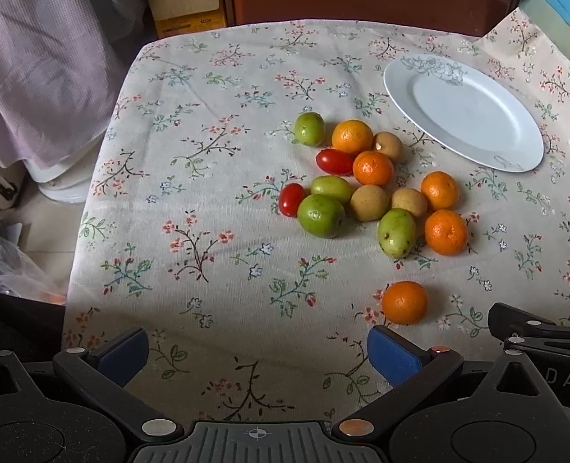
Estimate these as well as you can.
Pixel (340, 378) is at a depth of 18.5 centimetres.
Pixel (154, 146) is at a depth of 28.7 centimetres.
Pixel (191, 228) is at a depth of 24.0 centimetres.
